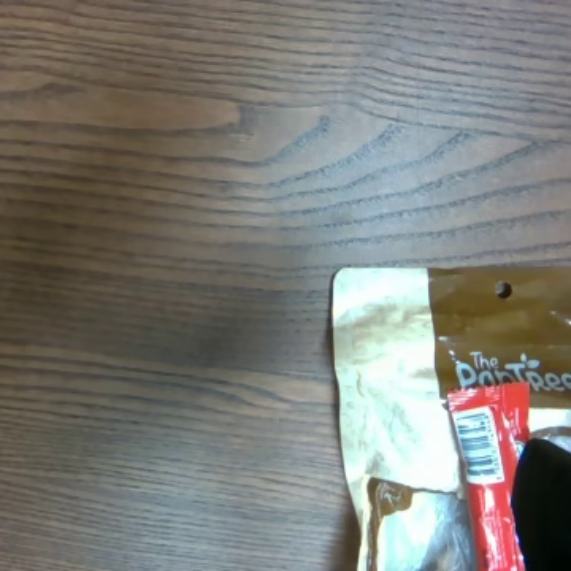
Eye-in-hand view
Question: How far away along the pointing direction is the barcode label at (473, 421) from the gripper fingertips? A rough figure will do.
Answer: 0.11 m

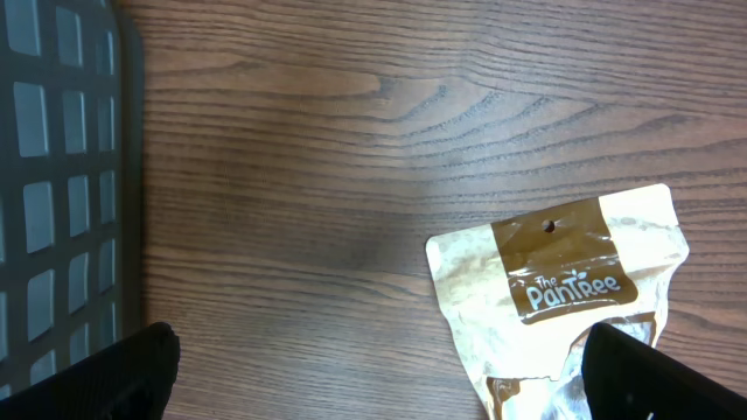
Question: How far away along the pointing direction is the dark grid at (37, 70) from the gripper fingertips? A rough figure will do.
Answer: 0.07 m

